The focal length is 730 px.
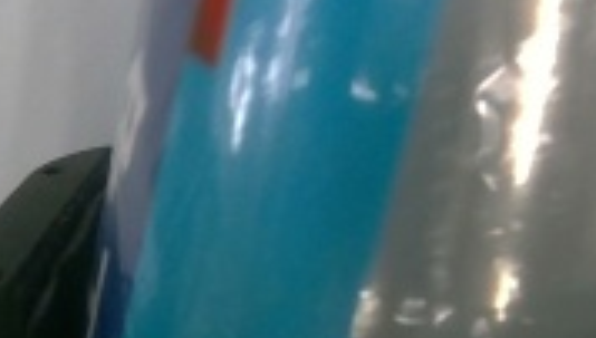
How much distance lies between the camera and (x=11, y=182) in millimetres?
108

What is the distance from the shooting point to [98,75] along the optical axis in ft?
0.354

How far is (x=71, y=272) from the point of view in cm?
7.4

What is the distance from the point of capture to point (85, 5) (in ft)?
0.352

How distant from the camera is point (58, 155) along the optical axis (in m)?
0.108

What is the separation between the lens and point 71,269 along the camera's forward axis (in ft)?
0.244

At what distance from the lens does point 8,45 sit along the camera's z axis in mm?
107
